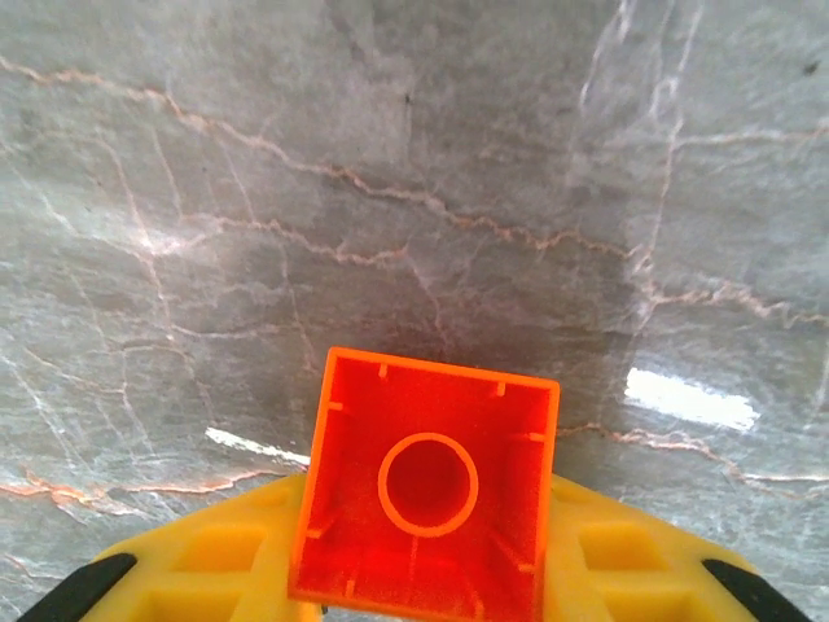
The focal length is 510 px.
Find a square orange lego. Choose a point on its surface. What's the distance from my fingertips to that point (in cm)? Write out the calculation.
Where the fingertips would meet: at (414, 500), depth ~ 9.4 cm
Square orange lego: at (428, 498), depth ~ 7.6 cm
Forward = object depth - fingertip depth = 7.6 - 9.4 = -1.8 cm
Right of the fingertips ~ 0.2 cm
Down from the fingertips ~ -0.7 cm
Total distance = sqrt(forward**2 + right**2 + down**2) = sqrt((-1.8)**2 + 0.2**2 + (-0.7)**2) = 1.9 cm
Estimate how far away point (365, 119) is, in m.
0.066
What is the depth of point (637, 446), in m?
0.086
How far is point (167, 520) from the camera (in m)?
0.110
